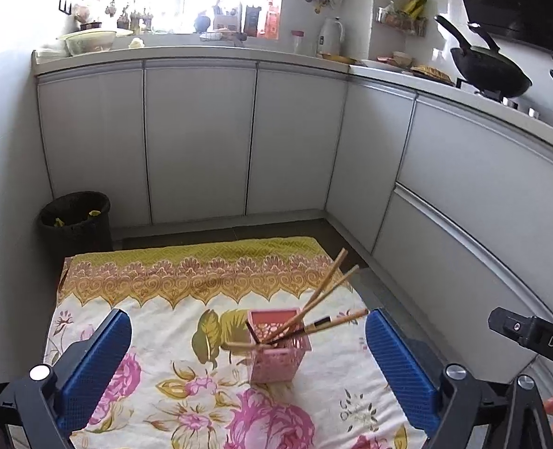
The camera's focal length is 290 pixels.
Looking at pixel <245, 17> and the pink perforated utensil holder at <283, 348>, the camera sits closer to the pink perforated utensil holder at <283, 348>.
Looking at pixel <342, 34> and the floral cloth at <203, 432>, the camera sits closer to the floral cloth at <203, 432>.
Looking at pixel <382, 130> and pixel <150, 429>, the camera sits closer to pixel <150, 429>.
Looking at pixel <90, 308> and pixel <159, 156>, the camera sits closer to pixel <90, 308>.
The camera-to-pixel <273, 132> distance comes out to 44 inches.
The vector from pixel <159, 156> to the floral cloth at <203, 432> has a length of 36 inches.
